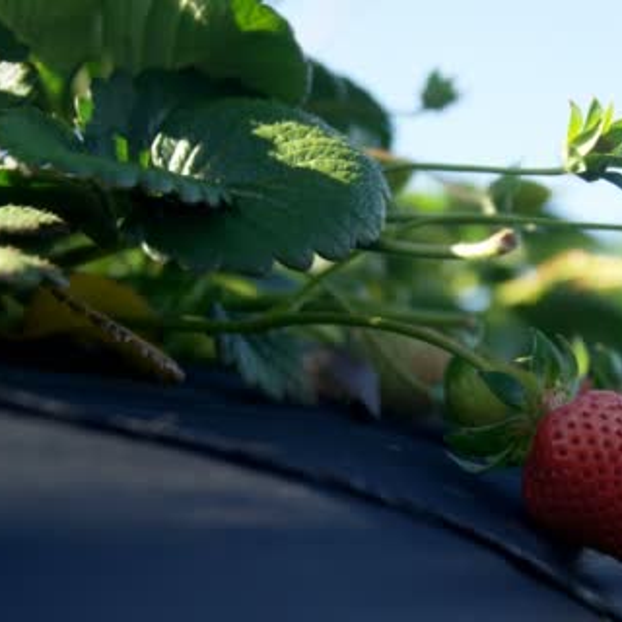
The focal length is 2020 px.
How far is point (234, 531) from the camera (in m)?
0.329
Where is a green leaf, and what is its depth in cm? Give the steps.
Location: (263, 189)
Edge pixels: (137, 207), (387, 193)
Apparent span = √((387 - 137)² + (207 - 193)²) = 250 px
Real span ≈ 4.8 cm
Distance from the camera = focal length × real span / apparent span = 2020 × 4.8 / 250 = 38.8 cm
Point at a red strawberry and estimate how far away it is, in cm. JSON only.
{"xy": [617, 488], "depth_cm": 39.9}
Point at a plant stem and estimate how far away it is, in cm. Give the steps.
Location: (327, 319)
Edge pixels: (164, 323), (494, 366)
Apparent span = √((494 - 164)² + (366 - 323)²) = 333 px
Real span ≈ 6.8 cm
Distance from the camera = focal length × real span / apparent span = 2020 × 6.8 / 333 = 41.2 cm
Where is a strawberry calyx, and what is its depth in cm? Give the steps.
Location: (508, 401)
Edge pixels: (449, 449), (580, 343)
Apparent span = √((580 - 449)² + (449 - 343)²) = 169 px
Real span ≈ 3.4 cm
Distance from the camera = focal length × real span / apparent span = 2020 × 3.4 / 169 = 40.6 cm
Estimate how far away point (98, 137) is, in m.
0.392
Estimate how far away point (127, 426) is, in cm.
34.2
